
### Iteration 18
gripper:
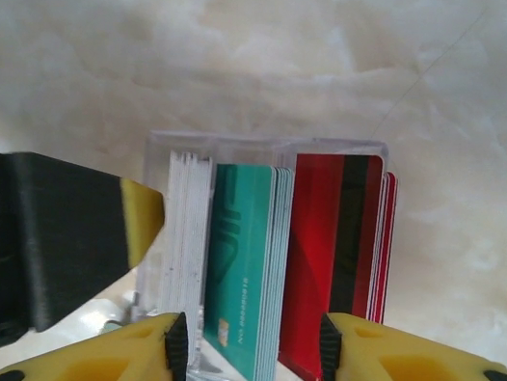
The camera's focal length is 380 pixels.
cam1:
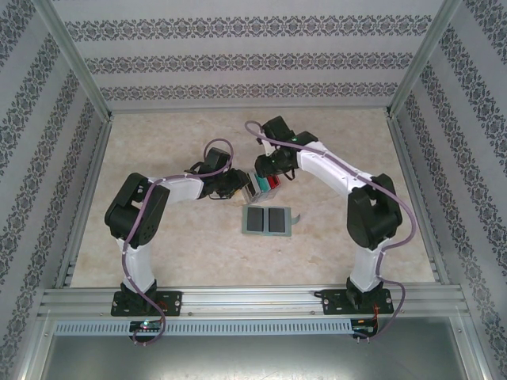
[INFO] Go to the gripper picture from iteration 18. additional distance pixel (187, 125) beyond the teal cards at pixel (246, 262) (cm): 6.2
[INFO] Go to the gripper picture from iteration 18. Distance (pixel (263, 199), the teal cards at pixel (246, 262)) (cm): 2.6

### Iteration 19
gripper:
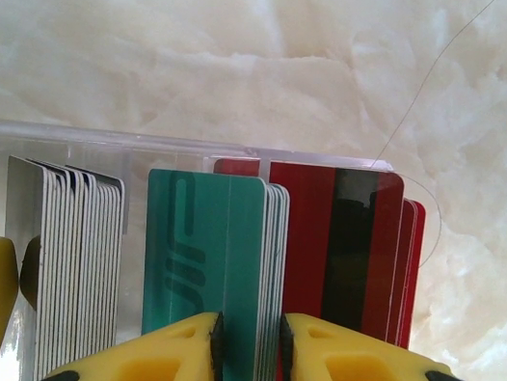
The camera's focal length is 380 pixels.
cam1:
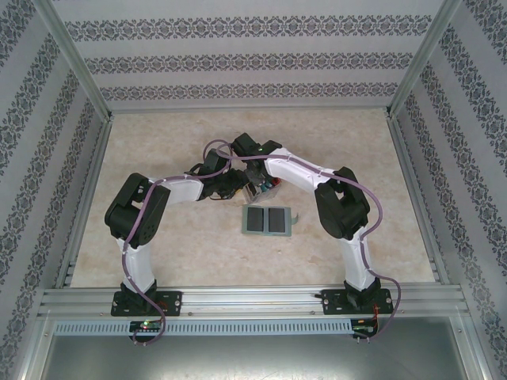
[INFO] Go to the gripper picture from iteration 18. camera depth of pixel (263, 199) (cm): 14.5

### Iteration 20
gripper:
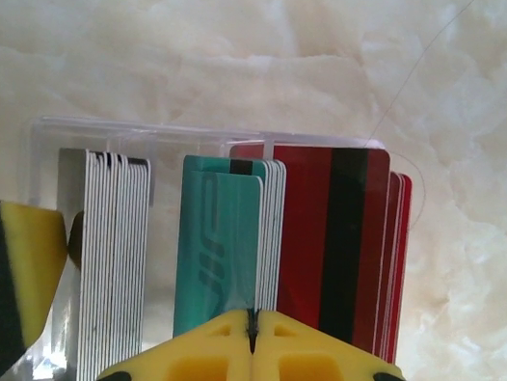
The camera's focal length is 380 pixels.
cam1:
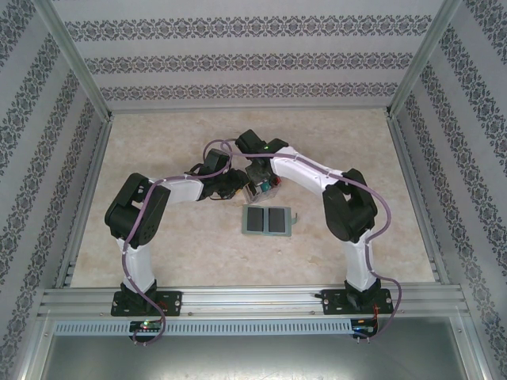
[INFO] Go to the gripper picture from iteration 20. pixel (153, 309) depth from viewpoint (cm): 16.3
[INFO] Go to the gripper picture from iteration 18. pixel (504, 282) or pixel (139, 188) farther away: pixel (504, 282)
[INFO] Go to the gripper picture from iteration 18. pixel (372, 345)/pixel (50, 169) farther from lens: pixel (50, 169)
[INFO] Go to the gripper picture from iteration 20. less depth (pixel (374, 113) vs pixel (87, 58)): pixel (87, 58)
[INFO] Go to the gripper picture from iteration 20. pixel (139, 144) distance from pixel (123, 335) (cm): 7.8
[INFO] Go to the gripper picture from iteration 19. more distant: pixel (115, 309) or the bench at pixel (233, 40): bench at pixel (233, 40)
